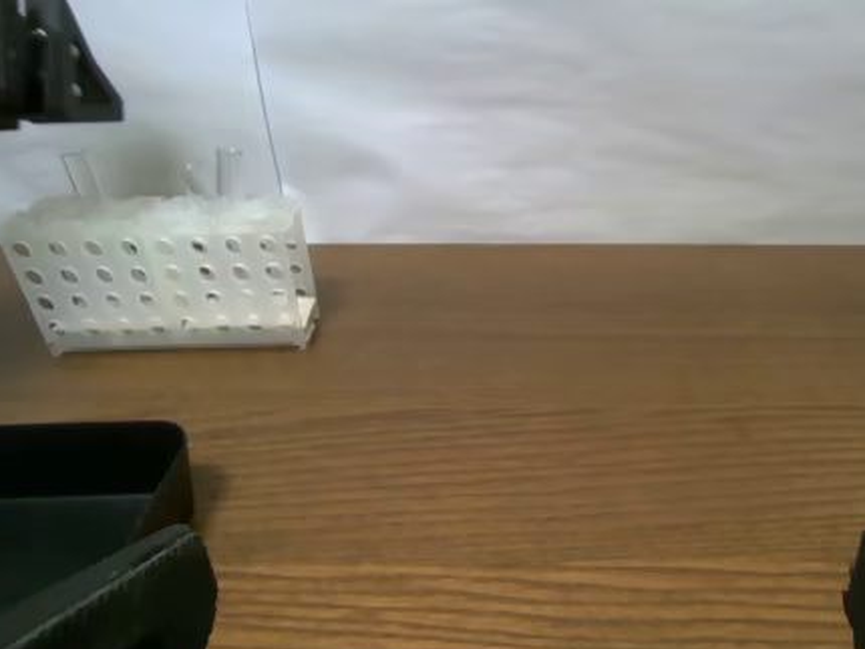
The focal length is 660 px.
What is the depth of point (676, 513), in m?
0.340
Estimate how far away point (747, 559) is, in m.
0.315
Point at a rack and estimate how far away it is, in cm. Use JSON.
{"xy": [169, 272], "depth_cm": 43.4}
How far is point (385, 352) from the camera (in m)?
0.467
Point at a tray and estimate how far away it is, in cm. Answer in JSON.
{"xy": [37, 493], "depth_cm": 33.6}
